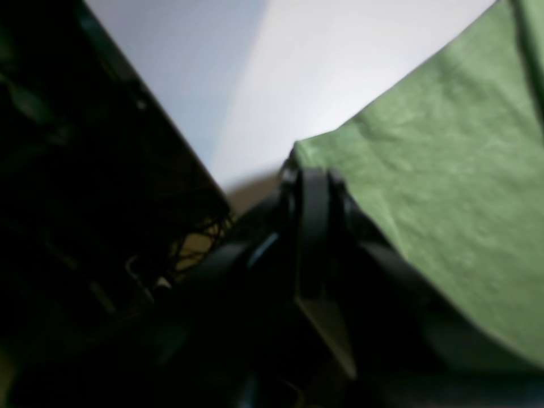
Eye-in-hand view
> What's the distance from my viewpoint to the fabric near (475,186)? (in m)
0.201 meters
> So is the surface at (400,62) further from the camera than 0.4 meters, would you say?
no
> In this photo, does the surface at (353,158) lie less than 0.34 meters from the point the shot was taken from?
yes
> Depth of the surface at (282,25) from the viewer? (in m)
0.200 meters
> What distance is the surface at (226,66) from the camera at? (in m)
0.185 meters
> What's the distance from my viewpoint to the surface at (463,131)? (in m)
0.207 meters
